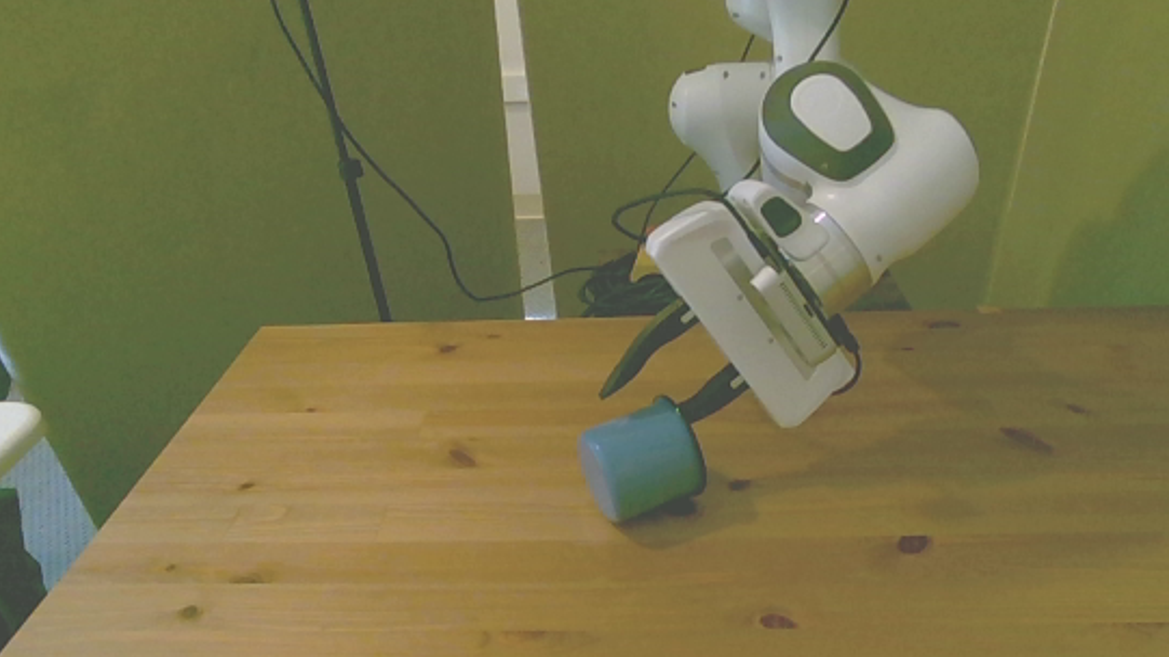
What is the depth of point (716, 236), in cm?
64.9
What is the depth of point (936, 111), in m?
0.664
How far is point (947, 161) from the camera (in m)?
0.645
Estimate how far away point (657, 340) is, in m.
0.670
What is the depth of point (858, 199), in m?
0.651
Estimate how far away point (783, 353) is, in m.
0.686
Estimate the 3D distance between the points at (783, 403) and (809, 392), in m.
0.023
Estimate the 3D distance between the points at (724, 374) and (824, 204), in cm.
15.5
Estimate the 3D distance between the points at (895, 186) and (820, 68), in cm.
11.1
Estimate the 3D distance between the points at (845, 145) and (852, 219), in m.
0.055
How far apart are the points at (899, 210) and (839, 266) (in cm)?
6.2
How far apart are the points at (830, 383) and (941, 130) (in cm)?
21.2
